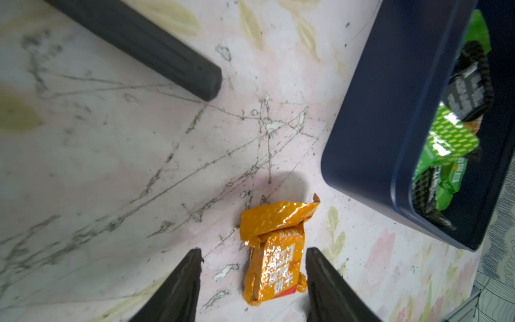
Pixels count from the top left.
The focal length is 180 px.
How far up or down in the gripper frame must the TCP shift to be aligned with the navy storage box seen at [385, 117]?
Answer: Up 5.7 cm.
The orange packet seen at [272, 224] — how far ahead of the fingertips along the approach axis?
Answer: Approximately 2.0 cm.
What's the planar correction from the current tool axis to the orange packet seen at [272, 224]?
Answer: Right 1.2 cm, then up 0.2 cm.
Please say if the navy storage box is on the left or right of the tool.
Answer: Right.
